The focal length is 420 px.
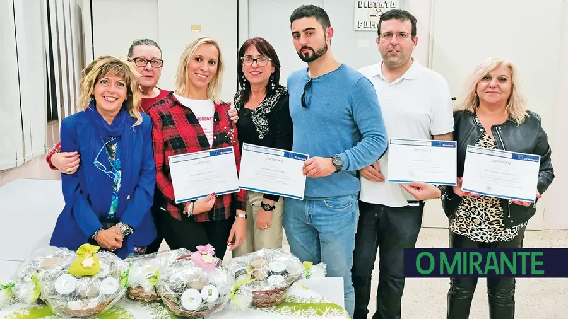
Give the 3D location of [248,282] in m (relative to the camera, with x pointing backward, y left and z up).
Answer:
(-1.34, 0.11, -0.39)

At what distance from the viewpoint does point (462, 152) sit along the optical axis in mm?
1977

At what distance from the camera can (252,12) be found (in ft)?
13.7

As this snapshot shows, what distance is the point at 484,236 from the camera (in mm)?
1937

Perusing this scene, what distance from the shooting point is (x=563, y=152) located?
13.6 ft

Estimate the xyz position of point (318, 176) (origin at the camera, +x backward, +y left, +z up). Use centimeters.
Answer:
(-177, -14, -7)

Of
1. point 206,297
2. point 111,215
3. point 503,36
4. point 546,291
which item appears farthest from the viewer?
point 503,36

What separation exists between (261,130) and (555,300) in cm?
245

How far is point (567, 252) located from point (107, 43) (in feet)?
13.8

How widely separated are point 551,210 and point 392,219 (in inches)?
121

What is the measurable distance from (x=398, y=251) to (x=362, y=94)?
32.5 inches

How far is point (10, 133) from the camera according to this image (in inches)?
107

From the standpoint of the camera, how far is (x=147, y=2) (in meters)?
4.20

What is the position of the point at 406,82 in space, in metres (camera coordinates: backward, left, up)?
(-2.03, -0.59, 0.37)

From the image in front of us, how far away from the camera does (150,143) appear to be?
177 cm

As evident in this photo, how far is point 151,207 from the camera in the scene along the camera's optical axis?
193 cm

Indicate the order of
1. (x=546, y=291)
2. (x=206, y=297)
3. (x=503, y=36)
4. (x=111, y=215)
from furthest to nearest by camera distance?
(x=503, y=36) > (x=546, y=291) > (x=111, y=215) > (x=206, y=297)

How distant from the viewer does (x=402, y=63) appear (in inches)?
80.4

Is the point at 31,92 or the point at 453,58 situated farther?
the point at 453,58

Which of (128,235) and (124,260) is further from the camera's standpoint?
(128,235)

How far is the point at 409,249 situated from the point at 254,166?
2.90 ft

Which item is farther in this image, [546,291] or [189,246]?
[546,291]

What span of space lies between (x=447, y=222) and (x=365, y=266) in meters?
2.46
